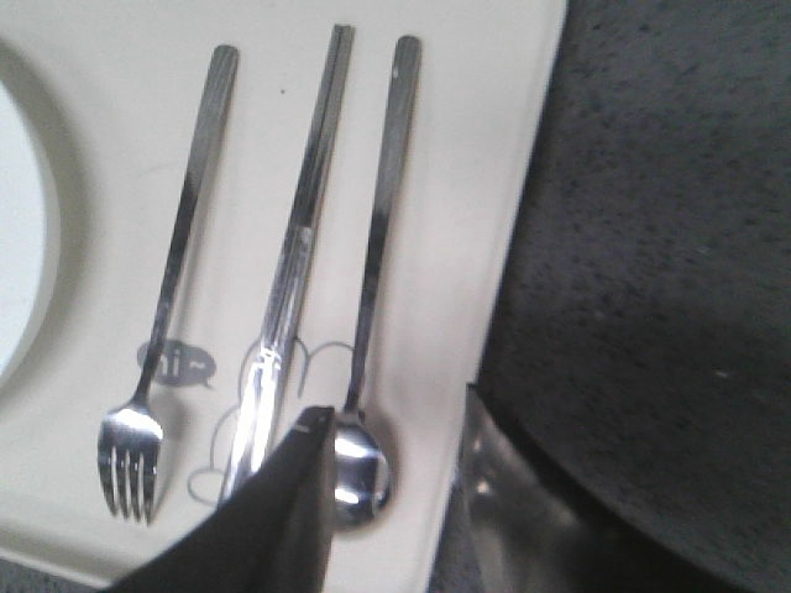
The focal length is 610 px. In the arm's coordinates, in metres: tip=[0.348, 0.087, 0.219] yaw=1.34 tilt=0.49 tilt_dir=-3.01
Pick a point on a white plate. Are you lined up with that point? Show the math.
White plate: at (29, 213)
Going straight down, the gripper lands at: (459, 396)
Gap right in the picture: about -0.161 m
Gap up in the picture: about 0.072 m
Picture right, in the arm's axes = (cos(yaw), sin(yaw)) = (cos(1.34), sin(1.34)) = (0.229, 0.973)
Picture up, in the arm's axes = (-sin(yaw), cos(yaw)) = (-0.973, 0.229)
Move = gap right * picture right + gap up * picture up = -0.161 * (0.229, 0.973) + 0.072 * (-0.973, 0.229) = (-0.107, -0.140) m
New position = tip + move = (0.348, 0.087) + (-0.107, -0.140) = (0.241, -0.053) m
Length of the move = sqrt((-0.107)^2 + (-0.140)^2) = 0.176 m
Lined up (within 0.02 m)? 0.176 >= 0.02, so no
